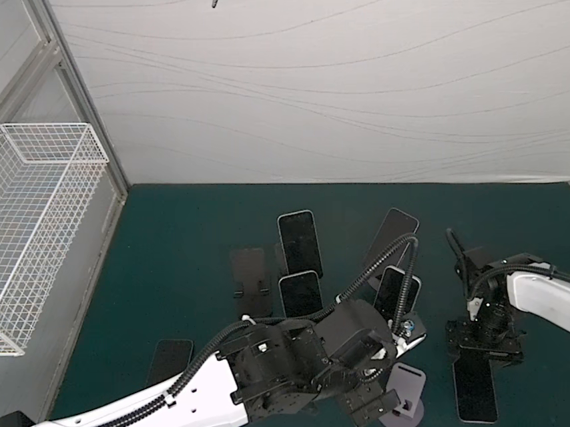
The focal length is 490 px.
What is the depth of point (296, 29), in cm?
94.6
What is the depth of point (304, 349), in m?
0.52
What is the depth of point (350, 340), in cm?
49.1
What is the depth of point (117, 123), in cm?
111.4
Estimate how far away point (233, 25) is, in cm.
93.2
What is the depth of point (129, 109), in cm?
108.9
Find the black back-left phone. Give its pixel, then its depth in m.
(298, 230), 0.959 m
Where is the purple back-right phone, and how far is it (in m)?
(398, 229), 1.003 m
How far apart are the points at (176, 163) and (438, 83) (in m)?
0.66
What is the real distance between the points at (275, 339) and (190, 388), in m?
0.10
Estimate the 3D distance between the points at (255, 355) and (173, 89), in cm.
76.1
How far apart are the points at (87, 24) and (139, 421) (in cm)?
81.9
